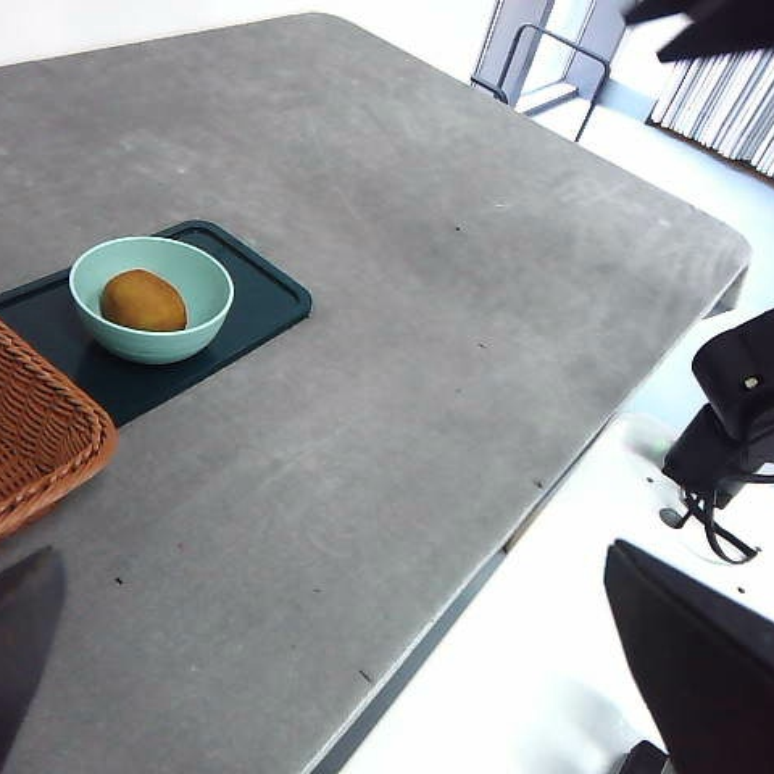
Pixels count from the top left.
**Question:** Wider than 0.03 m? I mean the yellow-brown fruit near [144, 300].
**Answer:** Yes

